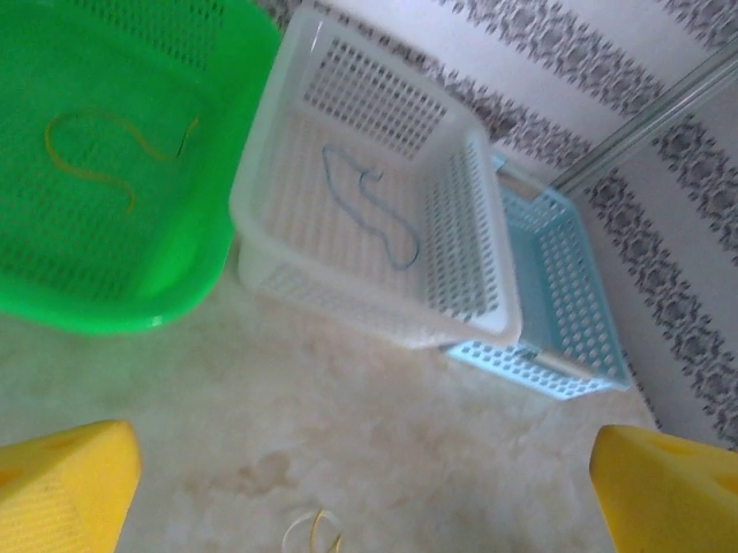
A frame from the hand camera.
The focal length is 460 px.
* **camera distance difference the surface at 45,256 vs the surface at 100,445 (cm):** 22.6
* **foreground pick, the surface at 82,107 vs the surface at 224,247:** surface at 224,247
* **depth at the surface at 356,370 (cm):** 40.7
